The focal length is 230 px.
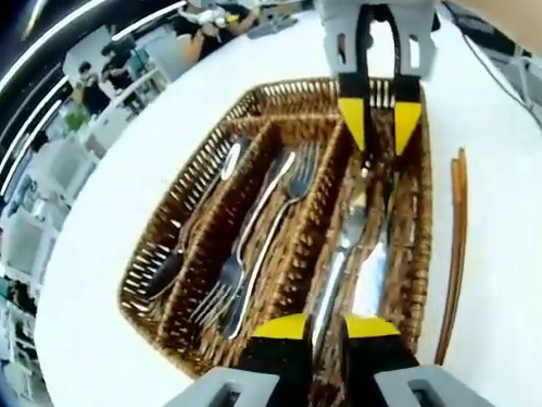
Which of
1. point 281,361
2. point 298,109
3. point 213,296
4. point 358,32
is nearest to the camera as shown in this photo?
point 281,361

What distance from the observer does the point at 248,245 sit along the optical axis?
19.7cm

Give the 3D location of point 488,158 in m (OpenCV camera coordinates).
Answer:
(0.221, -0.053, 0.156)

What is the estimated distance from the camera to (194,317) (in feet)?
0.569

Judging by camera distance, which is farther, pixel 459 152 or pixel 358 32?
pixel 459 152

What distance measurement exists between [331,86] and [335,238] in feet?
0.640

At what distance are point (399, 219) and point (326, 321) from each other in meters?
0.094

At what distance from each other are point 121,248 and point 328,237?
277mm

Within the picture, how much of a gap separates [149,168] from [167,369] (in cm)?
28.8

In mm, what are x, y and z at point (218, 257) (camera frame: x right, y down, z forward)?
(-47, 46, 196)

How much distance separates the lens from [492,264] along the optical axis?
0.114 m

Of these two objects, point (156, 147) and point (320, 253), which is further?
point (156, 147)

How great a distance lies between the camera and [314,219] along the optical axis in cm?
16.6

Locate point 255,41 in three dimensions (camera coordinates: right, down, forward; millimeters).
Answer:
(-64, -438, 518)

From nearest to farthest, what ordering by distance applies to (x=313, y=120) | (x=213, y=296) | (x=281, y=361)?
(x=281, y=361), (x=213, y=296), (x=313, y=120)

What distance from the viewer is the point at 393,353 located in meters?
0.060

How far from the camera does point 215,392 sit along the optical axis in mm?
50

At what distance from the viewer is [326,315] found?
14.2 cm

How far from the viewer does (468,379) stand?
8.0cm

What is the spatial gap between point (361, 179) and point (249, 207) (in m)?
0.105

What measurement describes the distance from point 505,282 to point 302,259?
17.1 centimetres

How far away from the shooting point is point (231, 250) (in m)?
0.202

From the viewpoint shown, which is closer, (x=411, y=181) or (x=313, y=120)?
(x=411, y=181)
